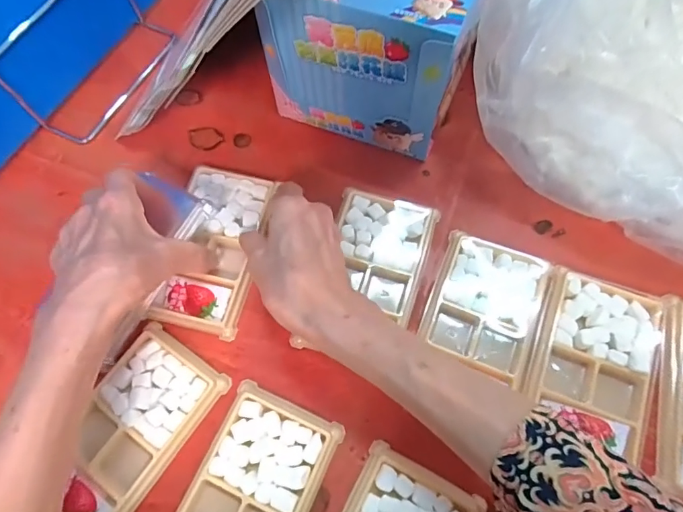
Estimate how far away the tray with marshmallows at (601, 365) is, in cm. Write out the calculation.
Opposite edges: (646, 295), (615, 452)
Physical span: about 11.4 cm
Span in the image = sqrt((646 - 615)^2 + (452 - 295)^2) = 160 px
Focal length: about 450 px
Distance from the camera = focal length * physical span / span in the image = 450 * 11.4 / 160 = 32.1 cm
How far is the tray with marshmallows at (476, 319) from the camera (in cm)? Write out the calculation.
Opposite edges: (515, 249), (475, 367)
Physical span: about 9.4 cm
Span in the image = sqrt((515 - 475)^2 + (367 - 249)^2) = 125 px
Distance from the camera = focal length * physical span / span in the image = 450 * 9.4 / 125 = 33.8 cm
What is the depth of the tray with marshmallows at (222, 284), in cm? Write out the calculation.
Opposite edges: (235, 172), (190, 328)
Physical span: about 13.0 cm
Span in the image = sqrt((235 - 190)^2 + (328 - 172)^2) = 162 px
Distance from the camera = focal length * physical span / span in the image = 450 * 13.0 / 162 = 36.1 cm
